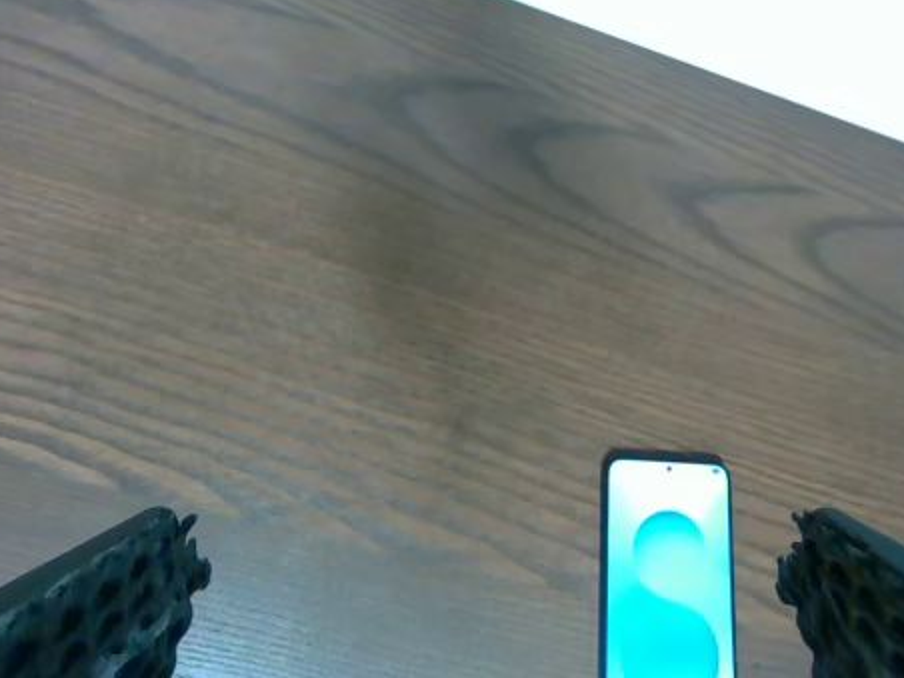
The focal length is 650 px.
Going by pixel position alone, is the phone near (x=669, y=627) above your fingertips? no
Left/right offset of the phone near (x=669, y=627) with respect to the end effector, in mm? 99 right
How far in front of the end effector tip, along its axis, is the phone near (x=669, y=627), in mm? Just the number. 167
